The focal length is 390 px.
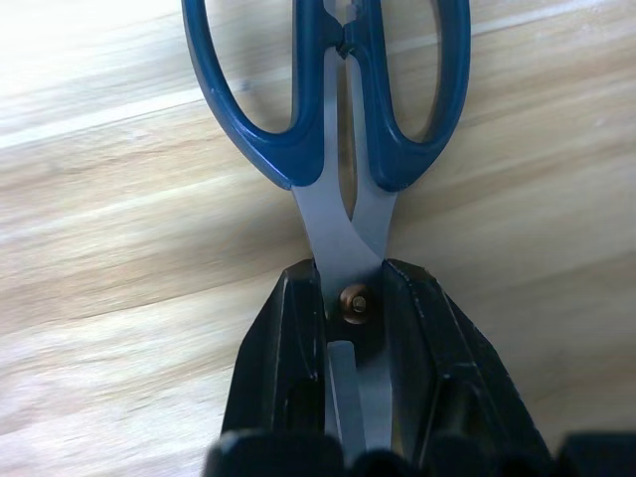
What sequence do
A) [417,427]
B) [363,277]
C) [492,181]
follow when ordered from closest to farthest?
[417,427], [363,277], [492,181]

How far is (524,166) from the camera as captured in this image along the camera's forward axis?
0.391 feet

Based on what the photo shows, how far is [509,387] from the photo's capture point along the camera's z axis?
6.4cm

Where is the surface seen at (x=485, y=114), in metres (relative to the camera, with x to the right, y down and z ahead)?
(0.051, -0.039, 0.119)

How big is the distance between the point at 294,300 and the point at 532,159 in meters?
0.09

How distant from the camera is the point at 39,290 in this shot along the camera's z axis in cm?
11.3

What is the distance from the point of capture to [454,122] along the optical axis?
4.26 inches

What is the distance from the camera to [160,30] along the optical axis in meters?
0.12

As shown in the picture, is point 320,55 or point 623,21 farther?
point 623,21

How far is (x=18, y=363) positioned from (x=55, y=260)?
0.03m

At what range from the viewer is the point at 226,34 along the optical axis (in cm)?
11.4

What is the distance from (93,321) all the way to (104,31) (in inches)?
3.42

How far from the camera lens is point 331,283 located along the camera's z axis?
3.80 inches

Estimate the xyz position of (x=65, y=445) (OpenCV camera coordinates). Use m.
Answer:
(-0.073, 0.059, 0.110)

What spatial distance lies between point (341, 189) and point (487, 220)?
48 millimetres

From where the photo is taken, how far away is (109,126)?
116 millimetres

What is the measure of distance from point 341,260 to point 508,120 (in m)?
0.07

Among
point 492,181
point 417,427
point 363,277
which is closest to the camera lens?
point 417,427

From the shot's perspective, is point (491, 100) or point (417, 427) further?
point (491, 100)

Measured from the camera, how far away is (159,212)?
0.12 meters

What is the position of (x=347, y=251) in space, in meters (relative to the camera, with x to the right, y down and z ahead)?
(0.007, 0.003, 0.097)

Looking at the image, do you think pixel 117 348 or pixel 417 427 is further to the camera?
pixel 117 348

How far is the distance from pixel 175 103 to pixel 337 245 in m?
0.07
